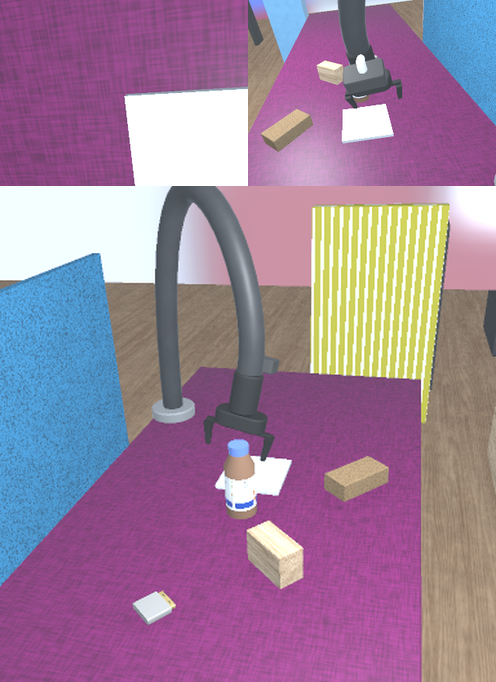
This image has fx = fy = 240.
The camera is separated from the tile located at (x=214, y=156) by 15 cm.
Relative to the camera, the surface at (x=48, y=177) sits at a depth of 20 cm.
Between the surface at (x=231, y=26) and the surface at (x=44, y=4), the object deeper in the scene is the surface at (x=44, y=4).
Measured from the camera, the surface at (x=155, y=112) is 16 cm away.
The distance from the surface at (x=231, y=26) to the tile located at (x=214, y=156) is 8 cm.
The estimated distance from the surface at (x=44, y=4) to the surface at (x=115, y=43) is 5 cm.
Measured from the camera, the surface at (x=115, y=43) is 16 cm away.
